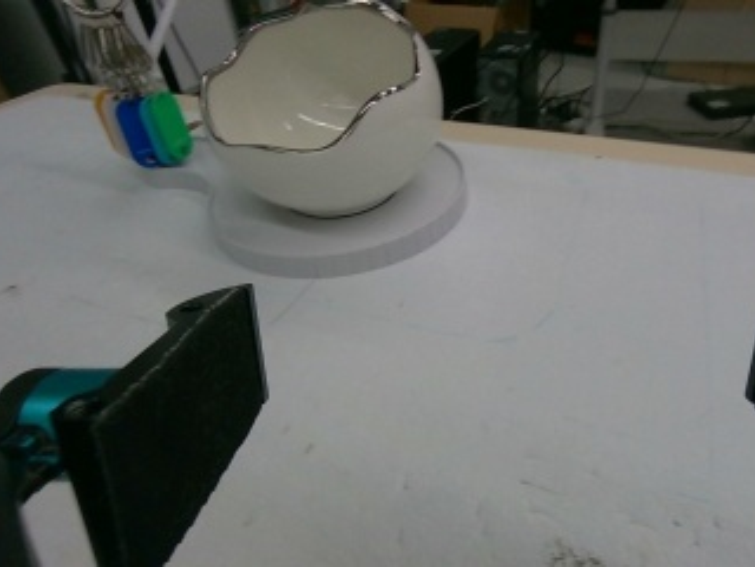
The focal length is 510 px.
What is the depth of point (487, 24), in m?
2.28
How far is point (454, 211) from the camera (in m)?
0.32
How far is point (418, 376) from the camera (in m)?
0.23
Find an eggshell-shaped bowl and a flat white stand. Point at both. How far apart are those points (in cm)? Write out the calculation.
Eggshell-shaped bowl: pixel (317, 112), depth ≈ 33.6 cm
Flat white stand: pixel (352, 232), depth ≈ 29.2 cm
Gap across the image ≈ 8.9 cm
Depth gap = 33.6 - 29.2 = 4.4 cm
Distance = √(gap across the image² + depth gap²) = √(8.9² + 4.4²) = 9.9 cm
